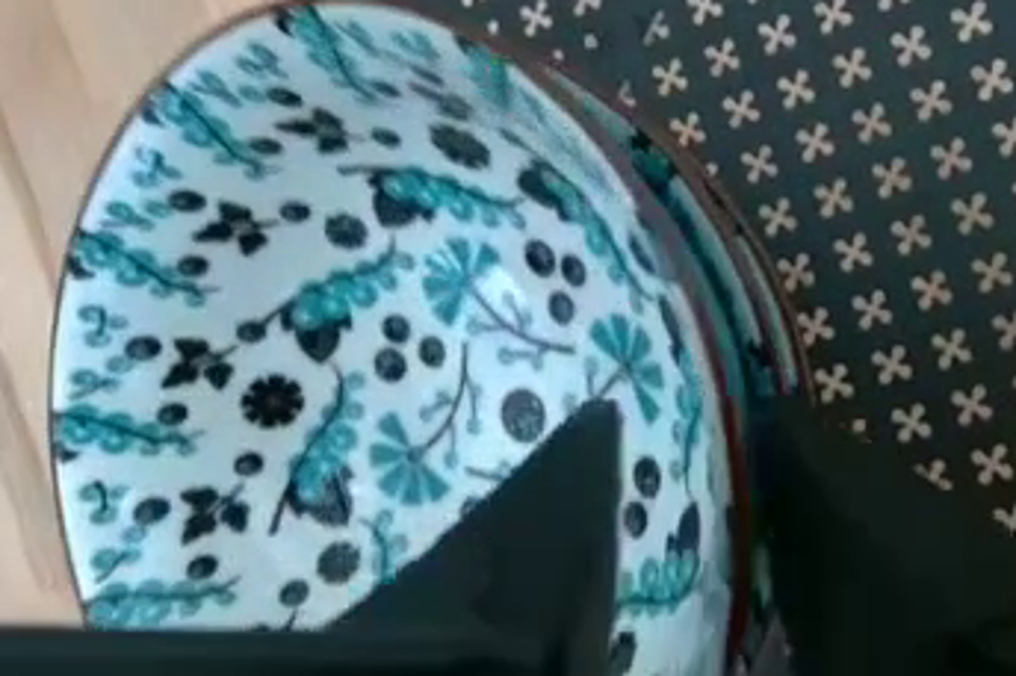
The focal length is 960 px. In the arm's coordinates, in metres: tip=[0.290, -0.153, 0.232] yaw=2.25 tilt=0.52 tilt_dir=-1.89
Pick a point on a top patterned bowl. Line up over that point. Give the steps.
Top patterned bowl: pixel (379, 311)
Going straight down, the gripper lands at: (818, 372)
Gap right in the picture ≈ -0.063 m
Gap up in the picture ≈ 0.016 m
Picture right, in the arm's axes = (cos(yaw), sin(yaw)) = (cos(2.25), sin(2.25)) = (-0.628, 0.778)
Picture up, in the arm's axes = (-sin(yaw), cos(yaw)) = (-0.778, -0.628)
Move = gap right × picture right + gap up × picture up = -0.063 × (-0.628, 0.778) + 0.016 × (-0.778, -0.628) = (0.027, -0.059) m
Goal = tip + move = (0.290, -0.153) + (0.027, -0.059) = (0.317, -0.212) m
Distance to move = √(0.027² + (-0.059)²) = 0.065 m
Already lined up (within 0.02 m)? 0.065 ≥ 0.02, so no
